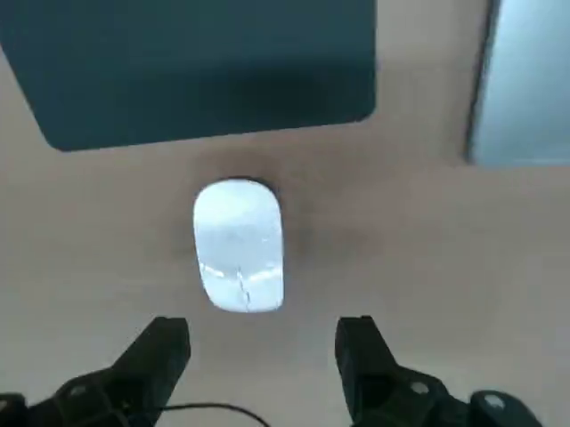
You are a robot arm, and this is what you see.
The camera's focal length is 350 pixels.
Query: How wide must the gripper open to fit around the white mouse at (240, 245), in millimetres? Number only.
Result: 57
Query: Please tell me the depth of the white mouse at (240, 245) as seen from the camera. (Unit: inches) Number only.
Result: 9
